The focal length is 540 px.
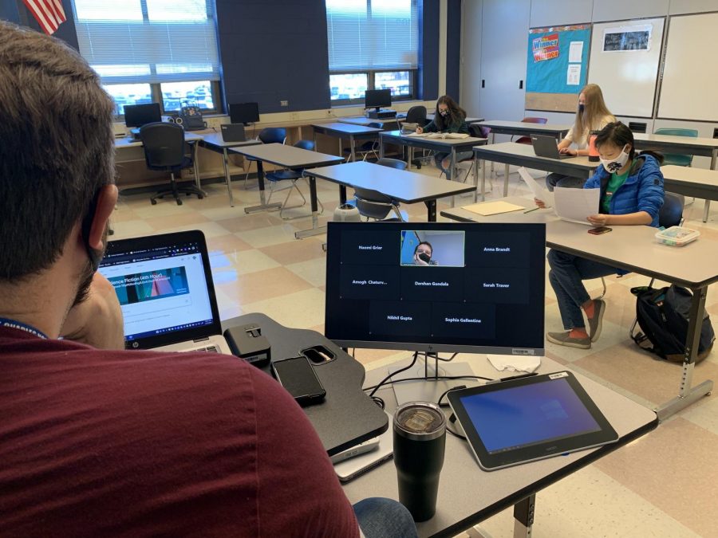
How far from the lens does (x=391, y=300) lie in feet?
4.64

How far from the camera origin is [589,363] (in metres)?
2.93

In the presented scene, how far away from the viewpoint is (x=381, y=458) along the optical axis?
1160mm

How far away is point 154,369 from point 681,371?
114 inches

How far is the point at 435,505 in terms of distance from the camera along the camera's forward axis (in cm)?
104

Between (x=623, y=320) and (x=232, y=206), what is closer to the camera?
(x=623, y=320)

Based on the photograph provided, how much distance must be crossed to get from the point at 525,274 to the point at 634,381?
5.86 feet

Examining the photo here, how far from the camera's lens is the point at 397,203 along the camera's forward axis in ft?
13.1

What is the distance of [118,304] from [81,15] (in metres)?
7.20

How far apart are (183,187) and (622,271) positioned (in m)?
6.07

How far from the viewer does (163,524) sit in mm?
465

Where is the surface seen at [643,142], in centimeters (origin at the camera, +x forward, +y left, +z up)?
(580, -308, 137)

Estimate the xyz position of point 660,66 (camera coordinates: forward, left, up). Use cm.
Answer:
(721, -405, 272)

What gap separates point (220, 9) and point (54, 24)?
258 cm

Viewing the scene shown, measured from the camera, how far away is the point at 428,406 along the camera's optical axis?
1.01 meters

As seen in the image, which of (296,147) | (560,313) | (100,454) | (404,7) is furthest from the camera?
(404,7)

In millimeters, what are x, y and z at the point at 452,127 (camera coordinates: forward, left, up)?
(6828, -1192, 1806)

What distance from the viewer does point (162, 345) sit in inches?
57.9

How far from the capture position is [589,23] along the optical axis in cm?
798

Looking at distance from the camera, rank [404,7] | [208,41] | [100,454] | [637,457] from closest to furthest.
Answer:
[100,454] → [637,457] → [208,41] → [404,7]

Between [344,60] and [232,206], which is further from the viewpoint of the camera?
[344,60]

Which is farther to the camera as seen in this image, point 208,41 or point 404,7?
point 404,7

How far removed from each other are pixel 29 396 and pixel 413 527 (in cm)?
72
